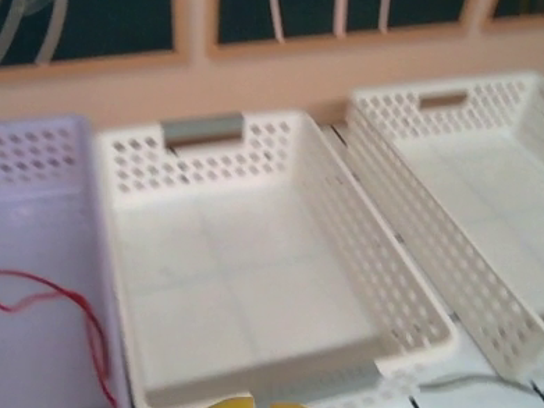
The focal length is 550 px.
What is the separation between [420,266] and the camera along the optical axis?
51.5cm

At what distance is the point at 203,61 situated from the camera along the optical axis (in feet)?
1.914

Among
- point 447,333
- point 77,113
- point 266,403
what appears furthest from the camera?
point 77,113

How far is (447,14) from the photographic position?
664 mm

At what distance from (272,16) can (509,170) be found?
322mm

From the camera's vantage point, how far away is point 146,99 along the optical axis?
0.585 m

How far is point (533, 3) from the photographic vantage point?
2.310ft

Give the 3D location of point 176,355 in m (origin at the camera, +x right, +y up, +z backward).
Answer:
(-0.074, -0.117, -0.416)

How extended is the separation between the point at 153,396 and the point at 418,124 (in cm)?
42.7

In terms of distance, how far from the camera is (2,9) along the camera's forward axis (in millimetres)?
478

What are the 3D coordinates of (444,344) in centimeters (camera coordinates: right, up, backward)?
(10.9, -8.9, -34.7)

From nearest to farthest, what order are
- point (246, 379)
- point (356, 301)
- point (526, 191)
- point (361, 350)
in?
point (246, 379)
point (361, 350)
point (356, 301)
point (526, 191)

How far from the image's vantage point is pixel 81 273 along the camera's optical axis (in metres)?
0.468

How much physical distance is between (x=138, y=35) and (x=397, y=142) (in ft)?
1.015

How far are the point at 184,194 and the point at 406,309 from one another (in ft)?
0.837

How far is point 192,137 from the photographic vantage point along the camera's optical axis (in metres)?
0.522

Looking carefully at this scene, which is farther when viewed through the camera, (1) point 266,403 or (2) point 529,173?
(2) point 529,173

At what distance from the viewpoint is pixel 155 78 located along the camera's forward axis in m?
0.574

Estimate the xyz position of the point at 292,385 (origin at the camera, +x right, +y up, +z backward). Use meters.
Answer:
(0.012, -0.106, -0.317)

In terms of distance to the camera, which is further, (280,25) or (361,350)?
(280,25)

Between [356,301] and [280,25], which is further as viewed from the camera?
[280,25]

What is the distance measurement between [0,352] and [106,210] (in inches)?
5.27

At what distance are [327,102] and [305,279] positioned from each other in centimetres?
27.2
